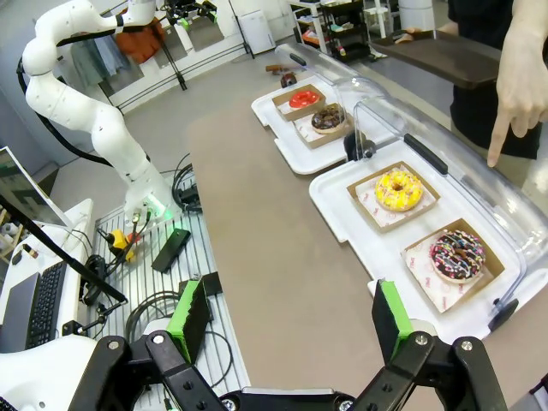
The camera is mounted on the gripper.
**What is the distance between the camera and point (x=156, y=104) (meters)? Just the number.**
3.710

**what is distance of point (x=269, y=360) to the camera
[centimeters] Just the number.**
47.1

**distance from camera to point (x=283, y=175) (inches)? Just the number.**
29.6

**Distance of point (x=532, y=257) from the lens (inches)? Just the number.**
10.5

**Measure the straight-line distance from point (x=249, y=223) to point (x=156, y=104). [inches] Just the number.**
144.6

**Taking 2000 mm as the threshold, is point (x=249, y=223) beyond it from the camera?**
No

